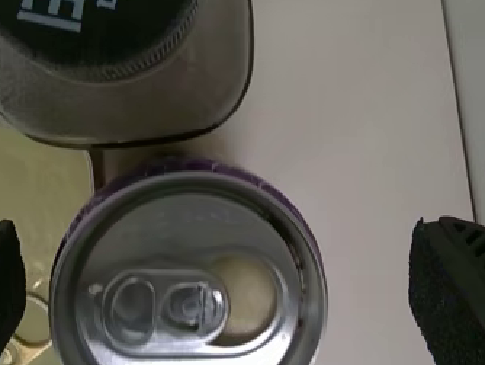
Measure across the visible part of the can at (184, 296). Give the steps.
Real size: about 5.5 cm
Edge pixels: (56, 264), (322, 331)
Size in the image = sqrt((322 - 56)^2 + (331 - 264)^2) = 274 px
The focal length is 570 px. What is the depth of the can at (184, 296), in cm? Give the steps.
Distance from the camera = focal length * real size / size in the image = 570 * 5.5 / 274 = 11.4 cm
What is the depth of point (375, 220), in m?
0.28
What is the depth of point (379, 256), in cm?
27.7
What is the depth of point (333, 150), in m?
0.27
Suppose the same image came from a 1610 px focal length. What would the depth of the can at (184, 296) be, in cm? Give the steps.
Distance from the camera = focal length * real size / size in the image = 1610 * 5.5 / 274 = 32.3 cm
